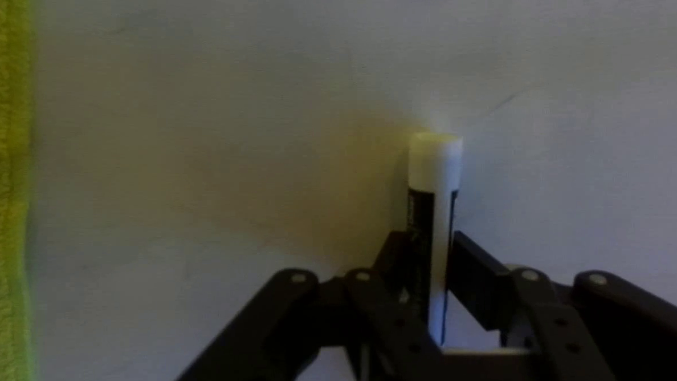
Locate the table and estimate the distance from the camera (inches). It may not be in the frame, in which case answer "null". Answer: 212,105, 6.0 inches
Give the pixel coordinates of a black marker. It may not be in the frame, in which case answer "null". Answer: 431,218
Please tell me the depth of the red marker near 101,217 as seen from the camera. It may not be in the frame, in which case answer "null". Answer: null
From the camera's point of view, is point 141,131 or point 154,380 farther away? Answer: point 154,380
Where in the image do you see a yellow towel, and how far from the camera (in inches)? It may not be in the frame, in which case answer "null". Answer: 3,196, 6.3 inches
